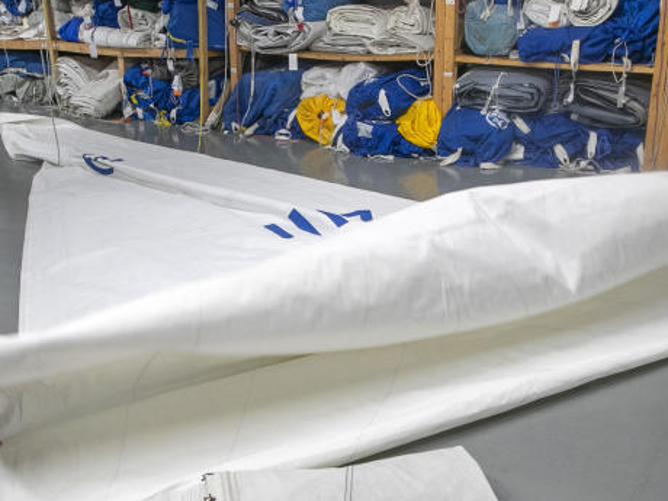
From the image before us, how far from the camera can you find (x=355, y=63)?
4914 mm

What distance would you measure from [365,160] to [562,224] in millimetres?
2550

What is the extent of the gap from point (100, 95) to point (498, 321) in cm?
510

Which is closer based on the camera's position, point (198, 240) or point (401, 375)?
point (401, 375)

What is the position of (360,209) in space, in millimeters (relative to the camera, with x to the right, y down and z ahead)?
(139, -215, 3395)

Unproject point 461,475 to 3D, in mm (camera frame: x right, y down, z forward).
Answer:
(285, 495, 1546)

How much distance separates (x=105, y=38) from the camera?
589 centimetres

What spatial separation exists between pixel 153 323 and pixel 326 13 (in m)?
3.81

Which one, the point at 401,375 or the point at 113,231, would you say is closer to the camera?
the point at 401,375

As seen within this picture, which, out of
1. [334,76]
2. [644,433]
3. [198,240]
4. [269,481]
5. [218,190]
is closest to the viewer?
[269,481]

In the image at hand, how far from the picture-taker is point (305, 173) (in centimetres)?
428

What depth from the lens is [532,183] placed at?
2191 mm

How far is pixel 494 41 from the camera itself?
13.8ft

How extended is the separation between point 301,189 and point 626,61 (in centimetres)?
203

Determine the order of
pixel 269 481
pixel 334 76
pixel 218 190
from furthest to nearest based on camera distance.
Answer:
pixel 334 76, pixel 218 190, pixel 269 481

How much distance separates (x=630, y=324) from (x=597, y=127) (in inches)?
87.8

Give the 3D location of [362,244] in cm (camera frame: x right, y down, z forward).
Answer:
(8, -2, 190)

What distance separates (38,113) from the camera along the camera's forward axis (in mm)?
6496

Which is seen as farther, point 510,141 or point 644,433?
point 510,141

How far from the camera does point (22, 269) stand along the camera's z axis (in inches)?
115

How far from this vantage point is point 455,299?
1.94m

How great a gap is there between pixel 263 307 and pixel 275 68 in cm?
400

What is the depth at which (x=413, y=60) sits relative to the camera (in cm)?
465
